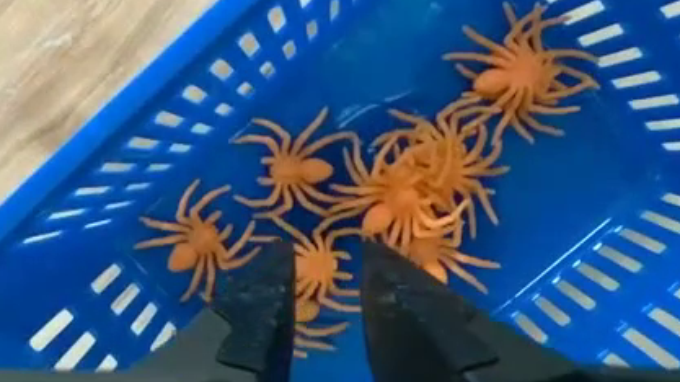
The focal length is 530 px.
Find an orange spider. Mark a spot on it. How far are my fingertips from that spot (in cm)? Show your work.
Where the fingertips would meet: at (333, 268), depth ≈ 11.0 cm
Orange spider: at (455, 165), depth ≈ 13.4 cm
Forward = object depth - fingertip depth = 13.4 - 11.0 = 2.4 cm
Right of the fingertips ≈ 3.4 cm
Down from the fingertips ≈ -2.2 cm
Total distance = sqrt(forward^2 + right^2 + down^2) = sqrt(2.4^2 + 3.4^2 + (-2.2)^2) = 4.7 cm
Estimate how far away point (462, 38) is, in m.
0.135
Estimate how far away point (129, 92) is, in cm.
8.6
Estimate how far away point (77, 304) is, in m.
0.120
